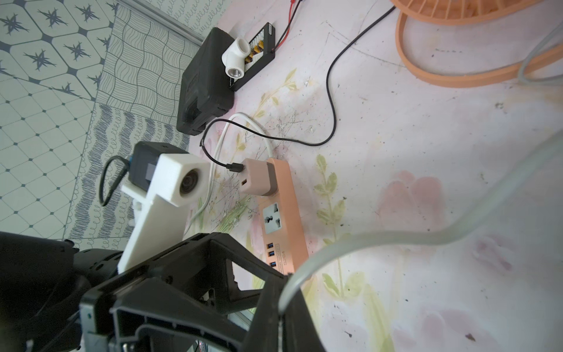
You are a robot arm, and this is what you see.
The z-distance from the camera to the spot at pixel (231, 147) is 45.3 cm.
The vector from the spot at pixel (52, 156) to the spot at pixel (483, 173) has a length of 80.5 cm.
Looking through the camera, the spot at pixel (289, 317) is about 6.7 cm away.
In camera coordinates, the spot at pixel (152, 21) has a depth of 66.1 cm.
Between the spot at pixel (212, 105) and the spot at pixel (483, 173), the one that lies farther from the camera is the spot at pixel (212, 105).
